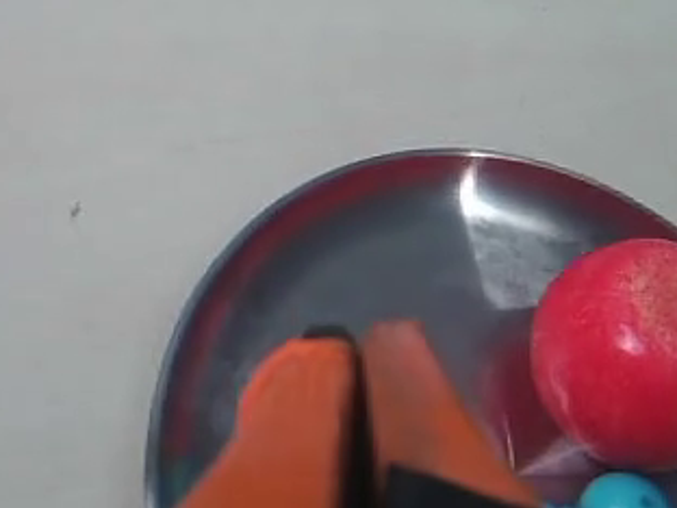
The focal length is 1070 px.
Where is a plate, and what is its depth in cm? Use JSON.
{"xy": [450, 239], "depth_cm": 42.7}
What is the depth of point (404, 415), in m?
0.094
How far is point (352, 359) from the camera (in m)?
0.105
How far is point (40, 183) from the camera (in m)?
0.411
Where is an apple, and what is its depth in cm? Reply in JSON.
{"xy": [647, 344], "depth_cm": 34.6}
